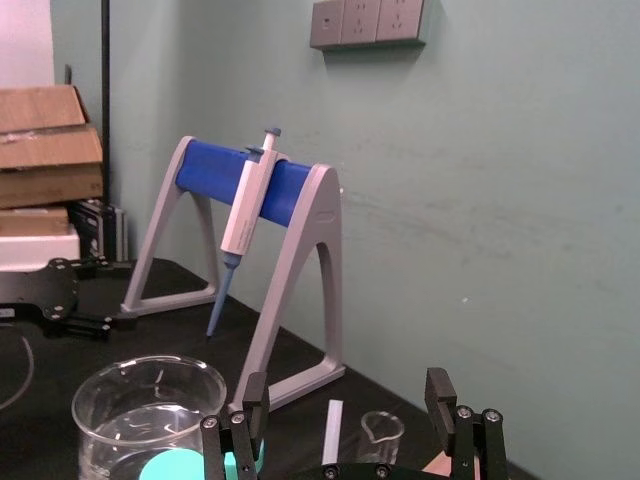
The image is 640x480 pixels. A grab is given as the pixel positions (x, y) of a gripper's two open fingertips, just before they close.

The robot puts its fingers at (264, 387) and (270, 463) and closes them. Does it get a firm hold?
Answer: No

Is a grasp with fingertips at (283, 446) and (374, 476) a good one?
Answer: Yes

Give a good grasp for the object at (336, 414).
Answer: [[300, 456], [355, 464]]

